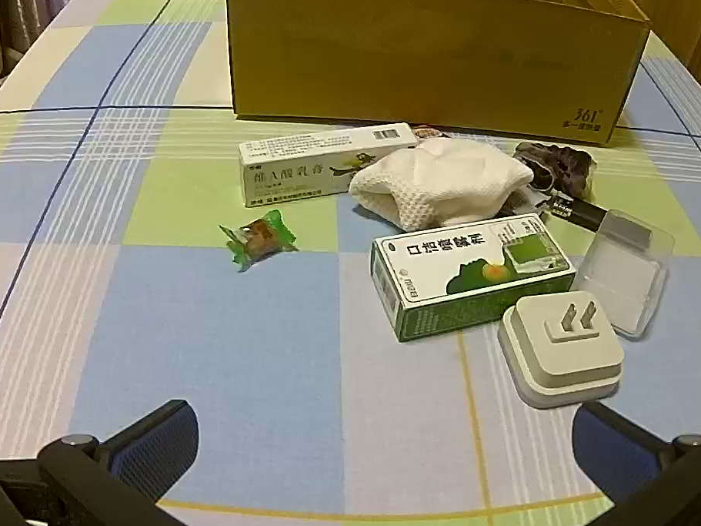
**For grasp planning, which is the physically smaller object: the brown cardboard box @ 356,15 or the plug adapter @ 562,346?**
The plug adapter.

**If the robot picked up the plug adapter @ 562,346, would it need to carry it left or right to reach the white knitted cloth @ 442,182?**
Left.

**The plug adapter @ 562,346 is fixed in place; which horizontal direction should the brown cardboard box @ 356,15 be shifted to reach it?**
Right.

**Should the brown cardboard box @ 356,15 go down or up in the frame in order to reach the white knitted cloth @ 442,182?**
Down.

